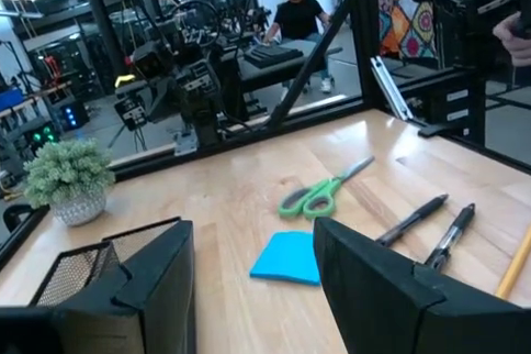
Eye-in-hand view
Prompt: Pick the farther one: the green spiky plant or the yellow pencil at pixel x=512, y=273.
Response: The green spiky plant

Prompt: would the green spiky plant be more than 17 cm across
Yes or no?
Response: No

